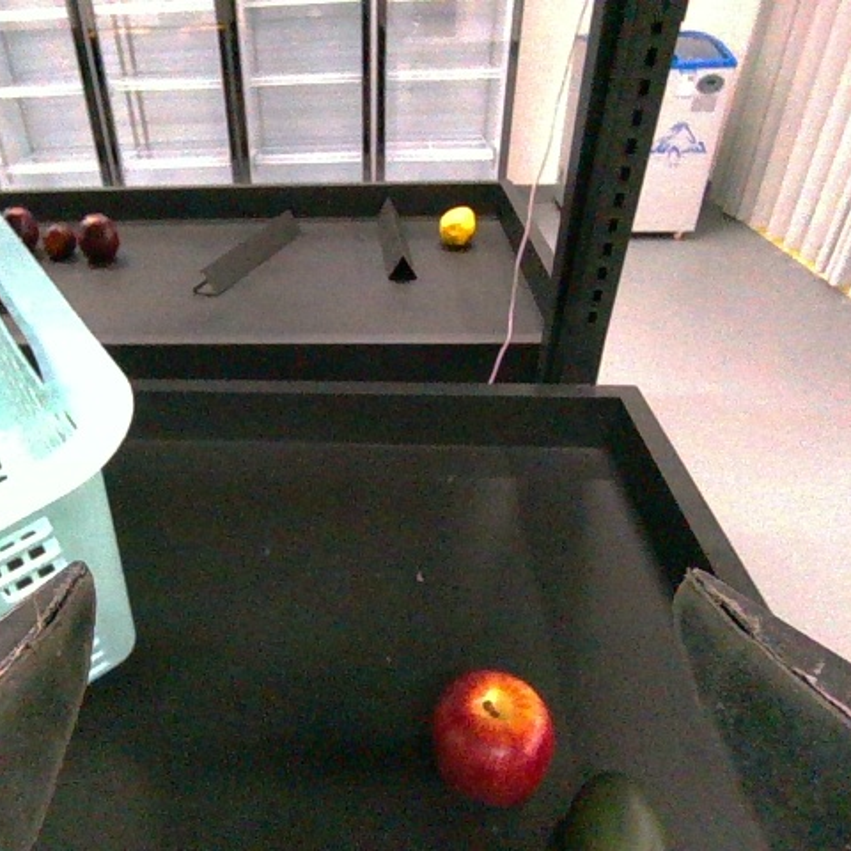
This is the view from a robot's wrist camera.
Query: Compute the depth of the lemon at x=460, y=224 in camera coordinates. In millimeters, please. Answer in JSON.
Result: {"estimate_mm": 1312}
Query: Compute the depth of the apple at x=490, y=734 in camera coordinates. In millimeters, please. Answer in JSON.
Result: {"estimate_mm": 443}
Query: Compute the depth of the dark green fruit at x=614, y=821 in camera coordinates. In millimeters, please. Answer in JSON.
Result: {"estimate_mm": 414}
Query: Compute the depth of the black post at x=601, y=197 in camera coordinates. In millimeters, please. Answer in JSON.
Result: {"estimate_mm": 677}
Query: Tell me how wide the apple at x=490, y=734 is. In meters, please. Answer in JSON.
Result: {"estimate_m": 0.078}
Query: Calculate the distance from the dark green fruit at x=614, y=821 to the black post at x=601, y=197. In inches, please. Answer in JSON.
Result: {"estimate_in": 21.1}
